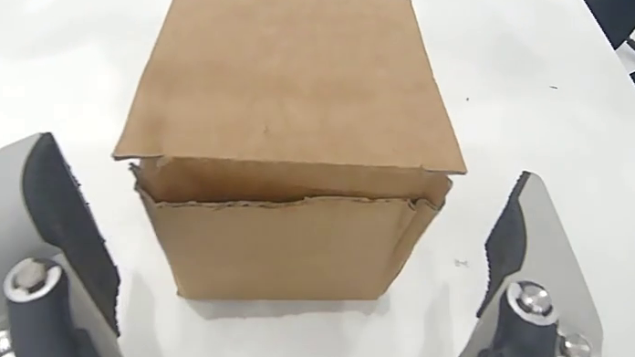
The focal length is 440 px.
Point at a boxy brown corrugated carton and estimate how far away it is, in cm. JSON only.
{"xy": [287, 136], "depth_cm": 10.2}
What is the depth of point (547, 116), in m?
0.228
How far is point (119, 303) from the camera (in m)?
0.167
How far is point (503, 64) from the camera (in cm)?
24.9
